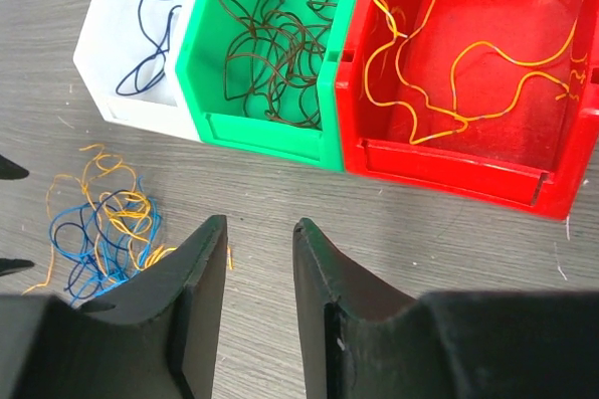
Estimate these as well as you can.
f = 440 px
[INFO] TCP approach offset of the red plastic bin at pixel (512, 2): 17 centimetres
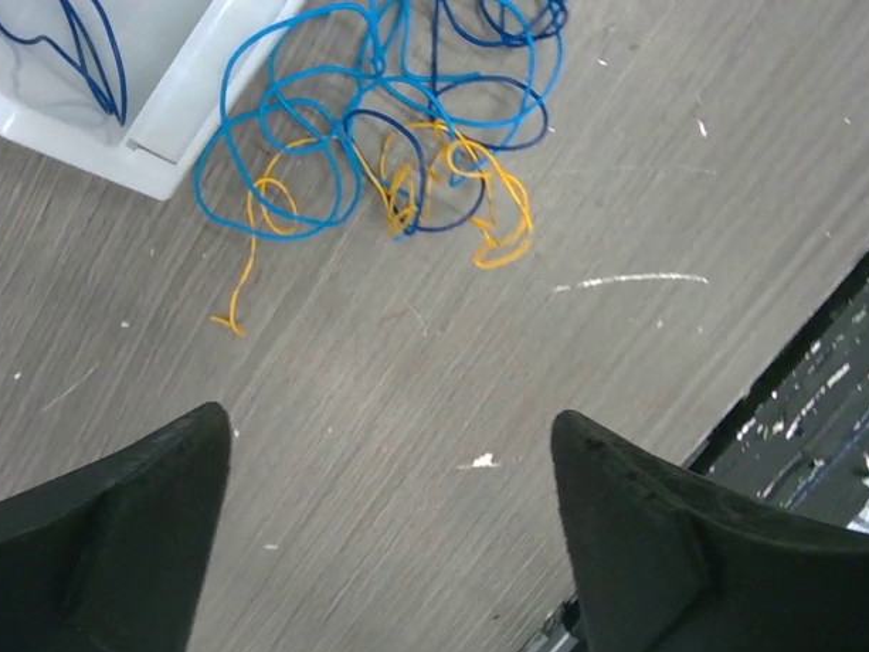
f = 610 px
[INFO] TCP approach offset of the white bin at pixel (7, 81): 10 centimetres
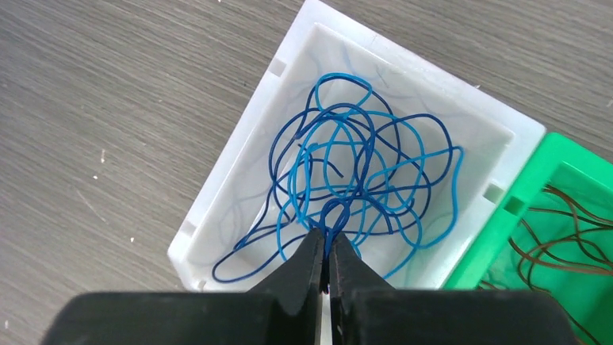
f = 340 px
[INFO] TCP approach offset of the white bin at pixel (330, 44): 7 centimetres
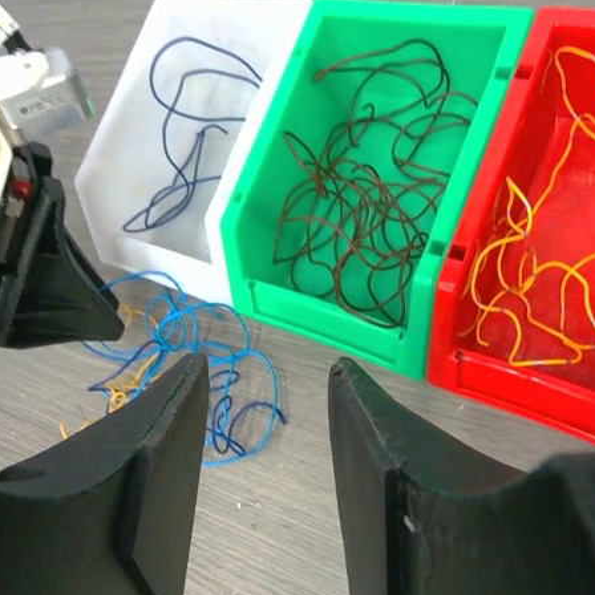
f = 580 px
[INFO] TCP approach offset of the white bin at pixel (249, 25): 28 centimetres
